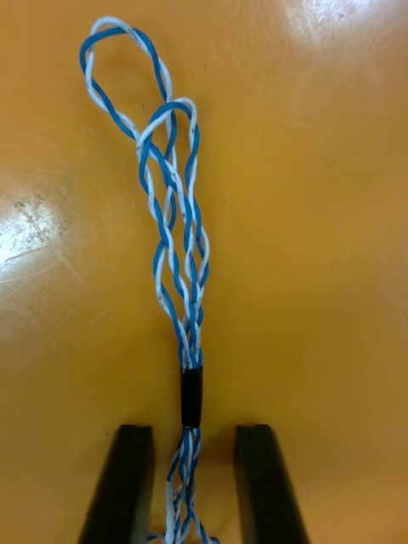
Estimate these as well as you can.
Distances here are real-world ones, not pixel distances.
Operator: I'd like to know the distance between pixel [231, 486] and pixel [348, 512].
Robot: 43 mm
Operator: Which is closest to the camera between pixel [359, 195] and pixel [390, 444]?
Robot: pixel [359, 195]
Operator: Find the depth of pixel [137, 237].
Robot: 83 mm
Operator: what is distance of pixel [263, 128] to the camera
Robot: 77 mm
